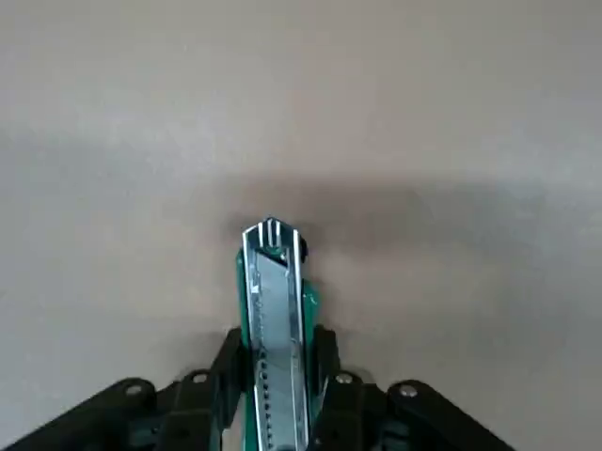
Query: Find the real distance, not the image one, between the spot at (221,206) and the utility knife at (273,301). (in meters)
Result: 0.046 meters
Query: Find the real distance, not the image one, between the spot at (235,384) and the spot at (374,85). (in meters)
Result: 0.124 meters
Query: Find the real distance, not the image one, between the spot at (225,437) and the spot at (513,233). (in meters)
Result: 0.154 meters
Query: Find the real distance, not the image one, between the spot at (270,230) and the spot at (222,194). (in meters)
Result: 0.032 meters
Query: Need depth of the utility knife at (273,301) from the camera. (in meters)
Result: 0.135 meters
Query: How much deeper does the spot at (222,194) sit in the image than the spot at (235,384) in meters?
Result: 0.026 meters
Query: Has the spot at (270,230) got more than 0.1 meters of space between it and the camera?
Result: Yes
Query: Estimate the distance from the camera to the spot at (374,85). (in meters)
Result: 0.145 meters
